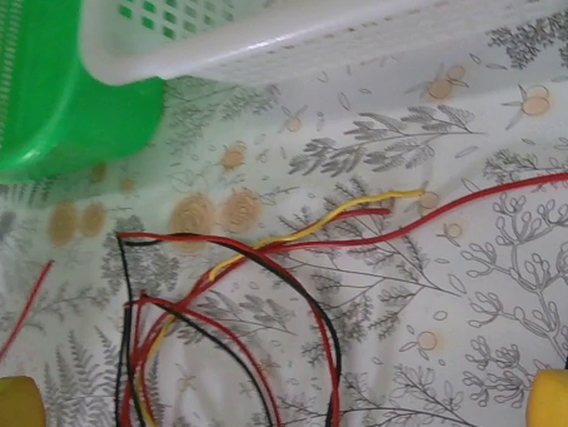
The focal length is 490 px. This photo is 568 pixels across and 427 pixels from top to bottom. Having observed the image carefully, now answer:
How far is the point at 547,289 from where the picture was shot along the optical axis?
214 mm

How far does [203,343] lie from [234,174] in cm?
11.0

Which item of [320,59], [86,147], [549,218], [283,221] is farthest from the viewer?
[86,147]

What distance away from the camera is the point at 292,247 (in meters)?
0.285

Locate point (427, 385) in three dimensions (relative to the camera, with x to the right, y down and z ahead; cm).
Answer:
(6.8, 8.1, 23.2)

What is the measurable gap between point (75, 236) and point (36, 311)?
0.242ft

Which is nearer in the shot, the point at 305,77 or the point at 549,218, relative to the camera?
the point at 549,218

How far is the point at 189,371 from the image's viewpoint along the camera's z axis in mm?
309

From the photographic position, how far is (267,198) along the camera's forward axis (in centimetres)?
30.3

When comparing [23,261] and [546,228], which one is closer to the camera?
[546,228]

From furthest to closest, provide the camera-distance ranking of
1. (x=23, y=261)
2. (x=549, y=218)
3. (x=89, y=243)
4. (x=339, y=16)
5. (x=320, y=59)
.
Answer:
1. (x=23, y=261)
2. (x=89, y=243)
3. (x=320, y=59)
4. (x=549, y=218)
5. (x=339, y=16)

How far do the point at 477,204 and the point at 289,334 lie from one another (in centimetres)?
12.3

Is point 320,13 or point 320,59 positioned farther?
point 320,59

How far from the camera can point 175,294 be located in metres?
0.327

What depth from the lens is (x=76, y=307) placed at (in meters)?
0.379

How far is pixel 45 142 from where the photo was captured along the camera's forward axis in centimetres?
27.6

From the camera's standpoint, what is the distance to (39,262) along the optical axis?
16.42 inches

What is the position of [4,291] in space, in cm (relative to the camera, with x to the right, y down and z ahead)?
(-25.4, 7.0, 43.8)

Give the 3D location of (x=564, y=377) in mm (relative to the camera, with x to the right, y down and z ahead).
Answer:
(49, 29, 85)

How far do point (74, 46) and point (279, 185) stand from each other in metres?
0.142

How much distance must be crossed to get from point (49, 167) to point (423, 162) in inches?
11.02

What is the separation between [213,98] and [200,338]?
0.164 metres

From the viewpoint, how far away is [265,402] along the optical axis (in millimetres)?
273
